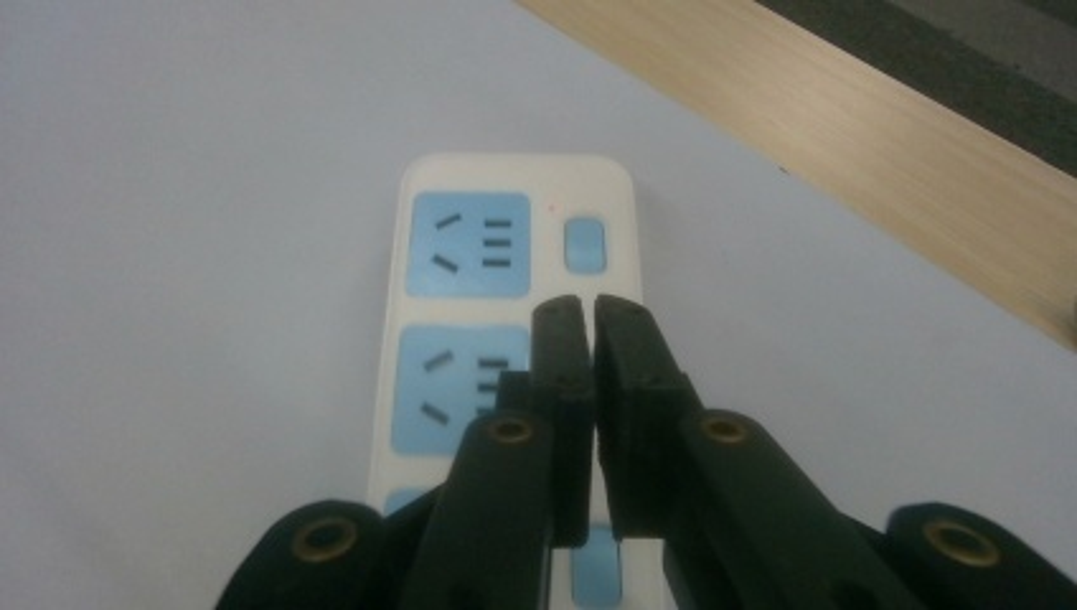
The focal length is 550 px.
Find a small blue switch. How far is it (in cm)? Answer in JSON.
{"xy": [580, 247], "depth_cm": 16.0}
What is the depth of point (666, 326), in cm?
18.4
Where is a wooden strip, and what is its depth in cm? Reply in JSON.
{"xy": [824, 115], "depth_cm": 25.1}
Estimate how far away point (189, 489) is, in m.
0.160
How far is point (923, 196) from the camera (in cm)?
23.6
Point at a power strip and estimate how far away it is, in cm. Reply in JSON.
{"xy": [463, 242], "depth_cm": 15.9}
